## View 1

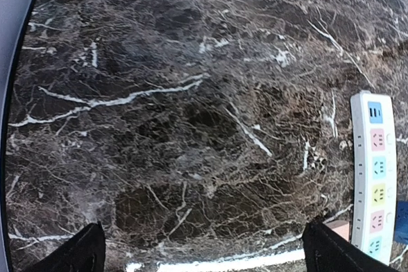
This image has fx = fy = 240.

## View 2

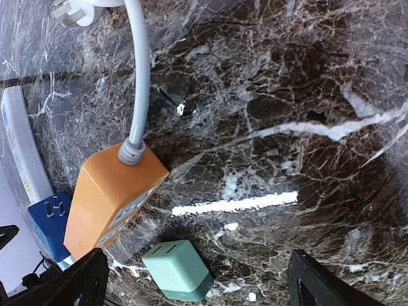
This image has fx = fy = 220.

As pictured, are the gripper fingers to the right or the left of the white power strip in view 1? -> left
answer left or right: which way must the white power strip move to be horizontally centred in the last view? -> right
